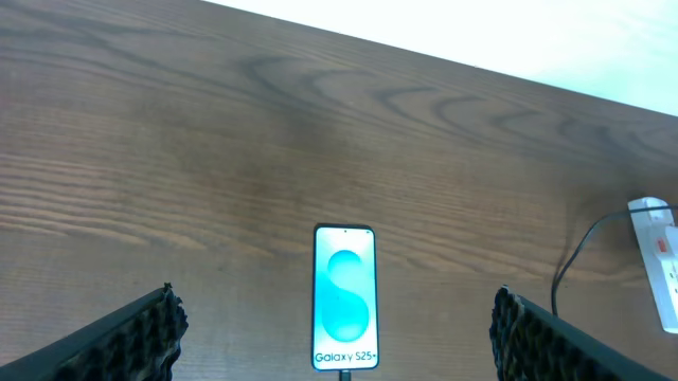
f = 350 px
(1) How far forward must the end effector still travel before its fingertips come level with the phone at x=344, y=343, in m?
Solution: 0.196 m
